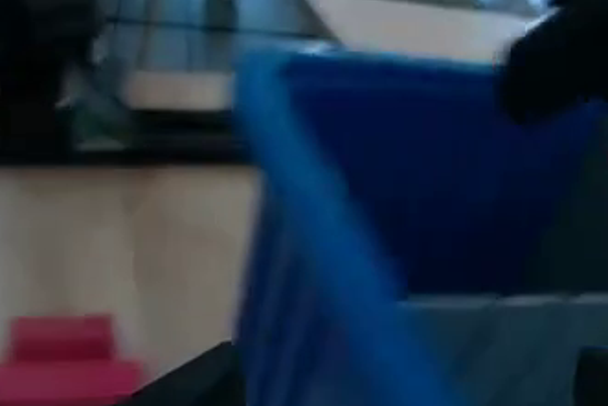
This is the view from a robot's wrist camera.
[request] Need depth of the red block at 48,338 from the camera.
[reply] roughly 0.363m
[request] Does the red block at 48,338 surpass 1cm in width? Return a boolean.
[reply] true
